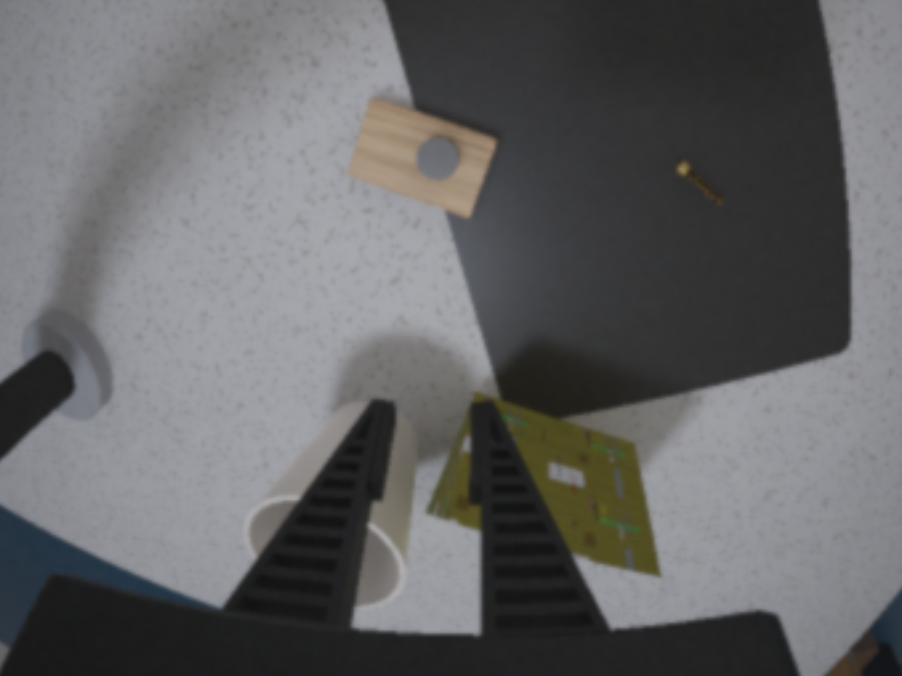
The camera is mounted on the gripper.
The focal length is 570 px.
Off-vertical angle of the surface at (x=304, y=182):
90 degrees
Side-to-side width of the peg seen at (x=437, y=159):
2 cm
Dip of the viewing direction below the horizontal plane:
62 degrees
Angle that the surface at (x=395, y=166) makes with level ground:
0 degrees
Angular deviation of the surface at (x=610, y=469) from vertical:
0 degrees
